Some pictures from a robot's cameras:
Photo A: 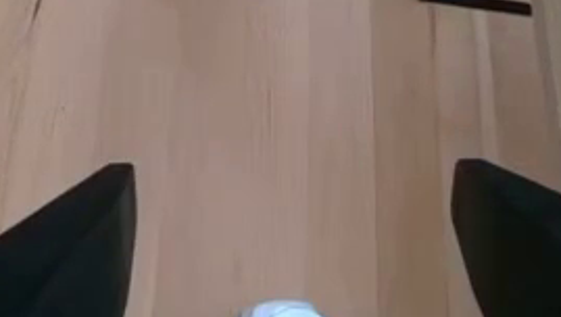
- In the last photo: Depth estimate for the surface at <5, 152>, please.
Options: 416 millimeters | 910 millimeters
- 416 millimeters
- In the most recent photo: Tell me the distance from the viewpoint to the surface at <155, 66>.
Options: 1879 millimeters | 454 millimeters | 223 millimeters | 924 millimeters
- 454 millimeters
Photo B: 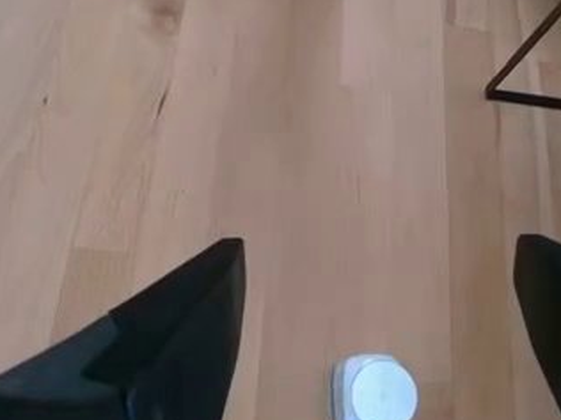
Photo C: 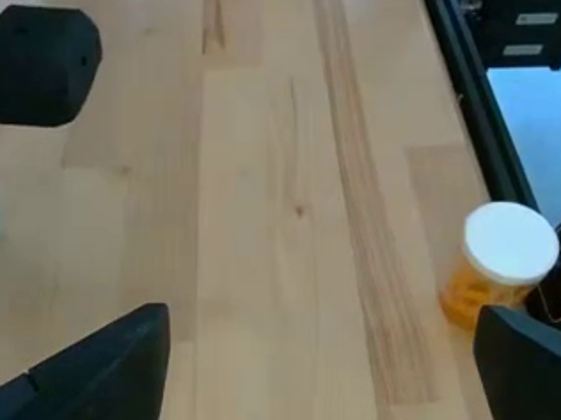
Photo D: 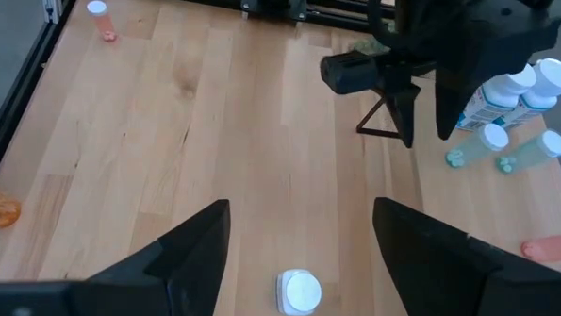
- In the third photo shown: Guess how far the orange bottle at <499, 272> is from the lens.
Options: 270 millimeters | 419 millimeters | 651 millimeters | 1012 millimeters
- 270 millimeters
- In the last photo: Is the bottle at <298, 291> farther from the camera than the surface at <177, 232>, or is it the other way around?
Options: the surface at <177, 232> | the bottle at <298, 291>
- the bottle at <298, 291>
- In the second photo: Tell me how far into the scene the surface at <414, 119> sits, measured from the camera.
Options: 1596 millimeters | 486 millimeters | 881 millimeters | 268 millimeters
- 486 millimeters
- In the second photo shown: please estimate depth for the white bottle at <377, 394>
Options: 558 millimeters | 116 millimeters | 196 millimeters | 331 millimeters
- 331 millimeters
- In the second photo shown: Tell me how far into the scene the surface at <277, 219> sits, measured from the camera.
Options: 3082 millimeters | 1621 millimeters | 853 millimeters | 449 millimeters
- 449 millimeters
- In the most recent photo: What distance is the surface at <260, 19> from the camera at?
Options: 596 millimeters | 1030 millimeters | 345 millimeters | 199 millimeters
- 596 millimeters
